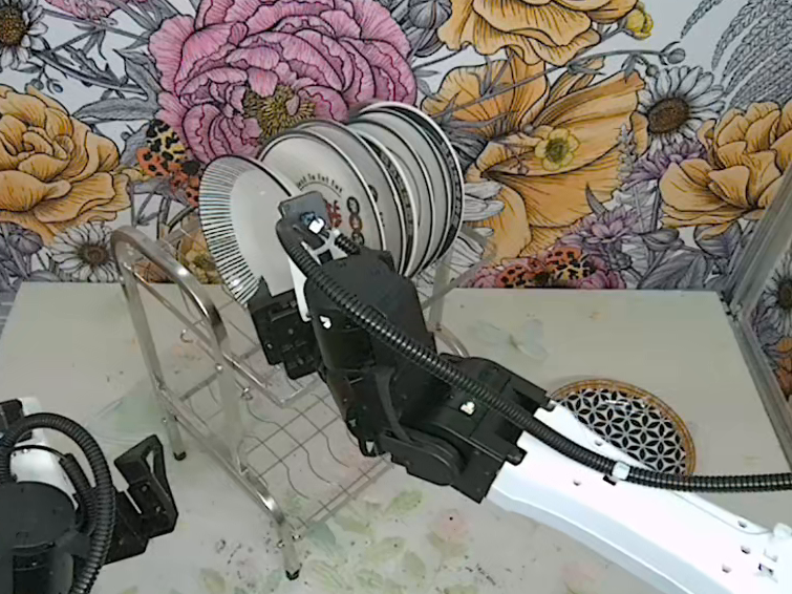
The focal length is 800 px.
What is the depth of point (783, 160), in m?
1.101
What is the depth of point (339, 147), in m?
0.721
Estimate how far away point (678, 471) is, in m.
1.001
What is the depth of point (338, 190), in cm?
76.2
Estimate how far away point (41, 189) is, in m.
1.125
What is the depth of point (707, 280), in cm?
127.9
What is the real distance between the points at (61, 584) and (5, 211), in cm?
82.9
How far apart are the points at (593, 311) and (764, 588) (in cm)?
82.7
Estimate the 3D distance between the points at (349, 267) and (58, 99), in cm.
68.0
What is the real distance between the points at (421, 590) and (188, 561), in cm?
28.0
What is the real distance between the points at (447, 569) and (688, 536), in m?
0.514
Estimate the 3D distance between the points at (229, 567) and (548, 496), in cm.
55.5
